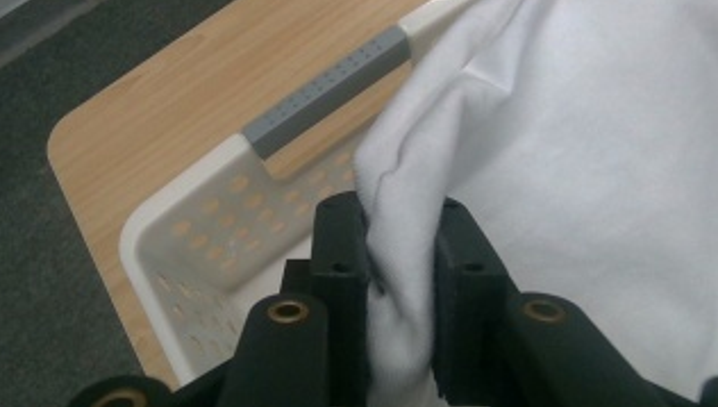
Give me the range from the camera to the spot at pixel (248, 30). Report lengths in m. 0.329
Is the white cloth located at (591, 137) less than 0.06 m away from where the picture was taken? Not visible? Then just say "none". No.
